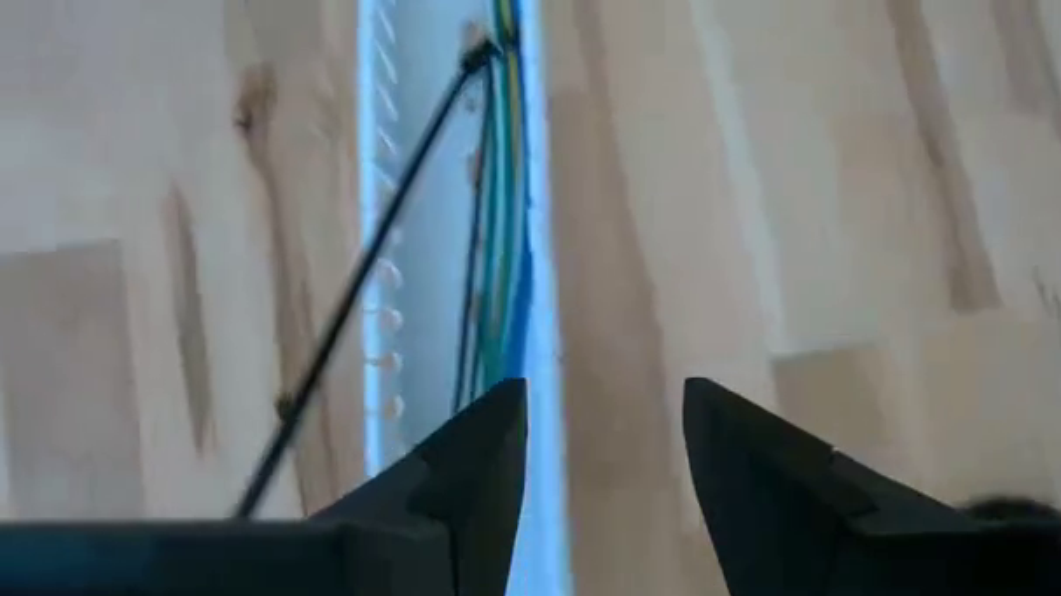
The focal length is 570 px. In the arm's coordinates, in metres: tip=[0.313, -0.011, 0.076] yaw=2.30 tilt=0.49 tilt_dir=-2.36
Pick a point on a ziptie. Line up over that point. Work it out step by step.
Ziptie: pixel (350, 299)
Where the gripper would land: (596, 403)
Offset right in the picture ~ -0.086 m
Offset up in the picture ~ 0.036 m
Picture right, in the arm's axes = (cos(yaw), sin(yaw)) = (cos(2.30), sin(2.30)) = (-0.666, 0.746)
Picture up, in the arm's axes = (-sin(yaw), cos(yaw)) = (-0.746, -0.666)
Move = offset right * picture right + offset up * picture up = -0.086 * (-0.666, 0.746) + 0.036 * (-0.746, -0.666) = (0.030, -0.088) m
New position = tip + move = (0.313, -0.011) + (0.030, -0.088) = (0.343, -0.099) m
Distance to move = sqrt(0.030**2 + (-0.088)**2) = 0.093 m
Lined up to begin with (within 0.02 m)? 0.093 >= 0.02, so no
